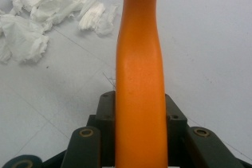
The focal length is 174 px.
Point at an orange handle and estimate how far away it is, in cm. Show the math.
Pixel: (140, 80)
Edge pixels: (116, 95), (164, 95)
Apparent size = 164 - 116 = 48 px
Real size: about 2.2 cm
Depth = focal length * real size / apparent size = 174 * 2.2 / 48 = 8.0 cm
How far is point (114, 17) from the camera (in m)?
0.240
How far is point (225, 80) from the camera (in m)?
0.204
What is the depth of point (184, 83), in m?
0.201
